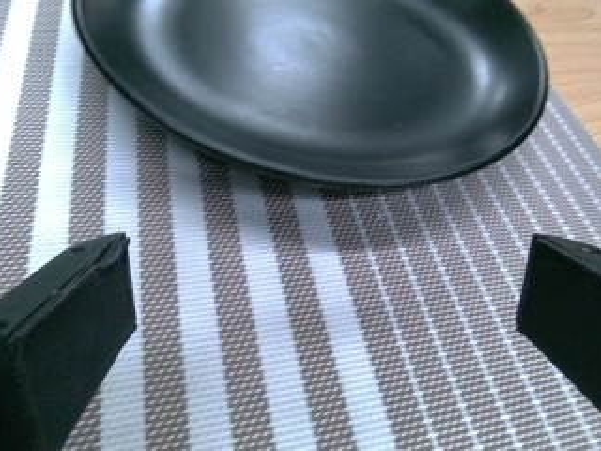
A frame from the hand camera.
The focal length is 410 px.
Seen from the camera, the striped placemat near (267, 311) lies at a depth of 13.3 cm.
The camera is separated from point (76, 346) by 6.5 cm.
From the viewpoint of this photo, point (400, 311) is 14.2 cm away.
